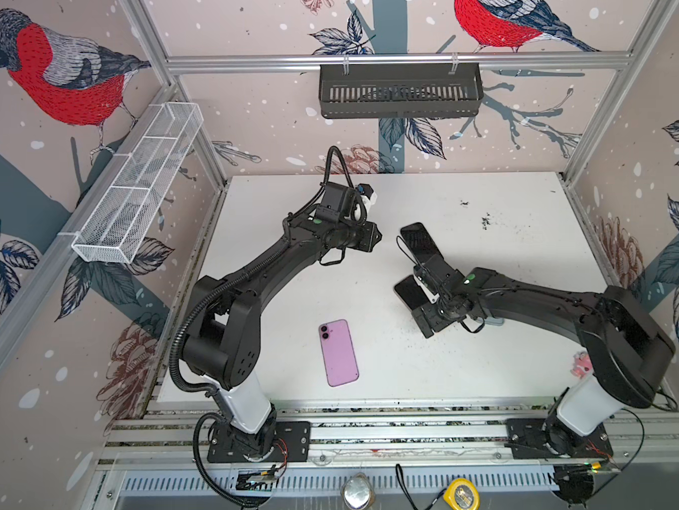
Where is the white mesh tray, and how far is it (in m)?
(111, 232), 0.711 m
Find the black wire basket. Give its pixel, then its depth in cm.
(344, 92), 95.8 cm
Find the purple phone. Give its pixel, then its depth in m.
(339, 362), 0.855 m
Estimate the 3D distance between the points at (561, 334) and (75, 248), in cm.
80.0
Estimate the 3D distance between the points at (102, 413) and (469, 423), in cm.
76.4
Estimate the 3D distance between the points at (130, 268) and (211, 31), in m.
0.602
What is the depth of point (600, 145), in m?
1.126
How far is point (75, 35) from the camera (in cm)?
69.8
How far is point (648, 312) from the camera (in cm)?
90.9
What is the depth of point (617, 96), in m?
1.001
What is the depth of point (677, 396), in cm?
84.1
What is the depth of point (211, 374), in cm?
47.8
